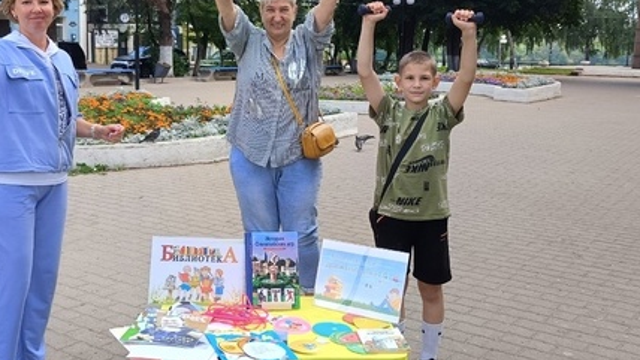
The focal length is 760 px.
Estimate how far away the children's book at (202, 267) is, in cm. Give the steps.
Opposite edges: (149, 270), (245, 270)
Real size ~ 37.9 cm
Size in the image = 245 - 149 = 96 px
Distance = focal length * real size / size in the image = 760 * 37.9 / 96 = 300.0 cm
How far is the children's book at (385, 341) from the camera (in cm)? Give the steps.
Opposite edges: (360, 341), (405, 338)
Real size ~ 16.0 cm
Size in the image = sqrt((405 - 360)**2 + (341 - 338)**2) = 45 px
Distance = focal length * real size / size in the image = 760 * 16.0 / 45 = 270.2 cm
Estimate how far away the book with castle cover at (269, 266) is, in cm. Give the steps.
Opposite edges: (272, 232), (272, 309)
Real size ~ 31.0 cm
Size in the image = 309 - 232 = 77 px
Distance = focal length * real size / size in the image = 760 * 31.0 / 77 = 306.0 cm
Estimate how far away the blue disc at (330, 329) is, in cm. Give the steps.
Opposite edges: (312, 328), (353, 331)
Real size ~ 15.1 cm
Size in the image = sqrt((353 - 312)**2 + (331 - 328)**2) = 41 px
Distance = focal length * real size / size in the image = 760 * 15.1 / 41 = 279.9 cm
